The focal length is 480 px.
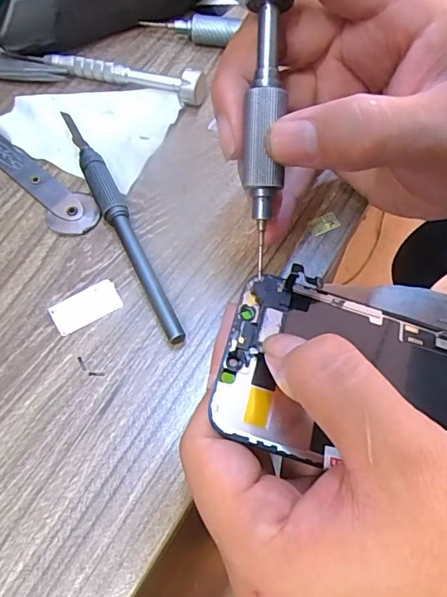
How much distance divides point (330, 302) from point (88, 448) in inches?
4.55

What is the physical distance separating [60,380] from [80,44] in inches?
8.69

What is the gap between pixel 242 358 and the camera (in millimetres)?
175

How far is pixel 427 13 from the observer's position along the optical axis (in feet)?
0.56

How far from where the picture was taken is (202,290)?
23.0 centimetres

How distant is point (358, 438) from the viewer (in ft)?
0.44

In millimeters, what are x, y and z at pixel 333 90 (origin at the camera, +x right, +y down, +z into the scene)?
(47, -88, 204)

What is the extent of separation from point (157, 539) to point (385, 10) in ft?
0.69

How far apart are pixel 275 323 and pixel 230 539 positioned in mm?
76

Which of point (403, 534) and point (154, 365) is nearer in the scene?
point (403, 534)

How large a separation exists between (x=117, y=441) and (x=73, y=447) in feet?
0.06

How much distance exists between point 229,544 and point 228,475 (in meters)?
0.02

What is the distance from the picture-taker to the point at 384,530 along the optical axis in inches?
4.89

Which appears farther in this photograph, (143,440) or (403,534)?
(143,440)

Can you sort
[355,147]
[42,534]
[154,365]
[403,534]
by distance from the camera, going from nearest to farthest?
[403,534], [355,147], [42,534], [154,365]

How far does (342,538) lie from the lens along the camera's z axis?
127 mm

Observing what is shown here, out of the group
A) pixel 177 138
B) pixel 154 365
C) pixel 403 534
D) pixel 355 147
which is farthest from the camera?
pixel 177 138

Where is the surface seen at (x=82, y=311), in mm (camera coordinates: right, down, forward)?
(-65, 6, 223)

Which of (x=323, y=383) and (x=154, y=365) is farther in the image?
(x=154, y=365)

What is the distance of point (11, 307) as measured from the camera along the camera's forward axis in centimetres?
22.6

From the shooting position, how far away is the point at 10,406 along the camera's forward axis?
0.669ft

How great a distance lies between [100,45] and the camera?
1.024 feet

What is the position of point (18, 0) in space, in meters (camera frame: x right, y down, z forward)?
(-0.117, -0.170, 0.278)
